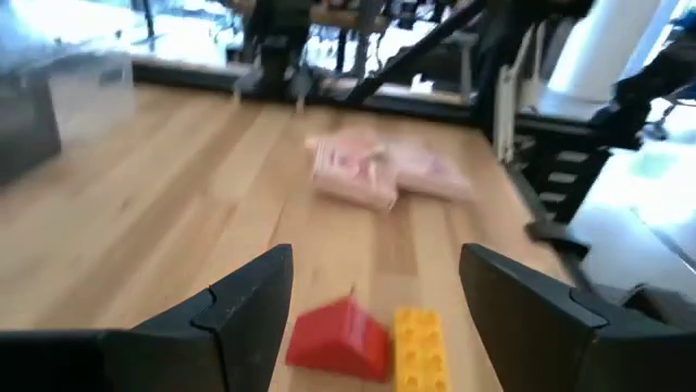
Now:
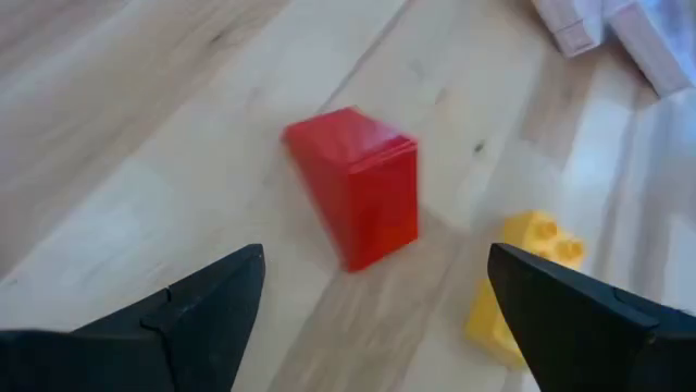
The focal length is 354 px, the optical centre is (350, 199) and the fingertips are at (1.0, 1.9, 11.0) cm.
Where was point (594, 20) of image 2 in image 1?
[385, 189]
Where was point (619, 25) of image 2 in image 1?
[403, 183]
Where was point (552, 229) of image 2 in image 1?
[430, 317]
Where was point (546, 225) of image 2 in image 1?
[425, 316]
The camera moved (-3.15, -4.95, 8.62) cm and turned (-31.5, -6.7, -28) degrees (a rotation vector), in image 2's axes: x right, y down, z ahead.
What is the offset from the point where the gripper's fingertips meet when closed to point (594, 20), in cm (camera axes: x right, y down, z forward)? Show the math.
Match in image 1: (385, 189)
Lens distortion: small
With the camera's turn undone = (385, 189) rotated by (31.5, 6.7, 28) degrees = (491, 10)
Parallax in x = 491 - 594 = -103 px
Pixels from centre = 491 - 350 = 141 px
Depth = (focal length * move right - pixels from centre * move ahead) / parallax = (354 * (-3.15) - 141 * 8.62) / (-103) = (-1115.1 - 1215.42) / (-103) = -2330.52 / (-103) = 22.6 cm
Right of the camera: about 15.8 cm
Down from the camera: about -11.6 cm
From the fingertips = (right, down, depth) - fingertips = (15.8, -11.6, 22.6) - (1.0, 1.9, 11.0) = (14.8, -13.5, 11.6) cm
Between the fingers? no
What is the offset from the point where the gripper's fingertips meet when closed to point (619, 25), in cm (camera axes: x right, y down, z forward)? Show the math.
Match in image 1: (403, 183)
Lens distortion: small
With the camera's turn undone = (403, 183) rotated by (31.5, 6.7, 28) degrees = (514, 13)
Parallax in x = 514 - 619 = -105 px
Pixels from centre = 514 - 350 = 164 px
Depth = (focal length * move right - pixels from centre * move ahead) / parallax = (354 * (-3.15) - 164 * 8.62) / (-105) = (-1115.1 - 1413.68) / (-105) = -2528.78 / (-105) = 24.1 cm
Right of the camera: about 18.6 cm
Down from the camera: about -12.0 cm
From the fingertips = (right, down, depth) - fingertips = (18.6, -12.0, 24.1) - (1.0, 1.9, 11.0) = (17.6, -13.9, 13.1) cm
Between the fingers? no
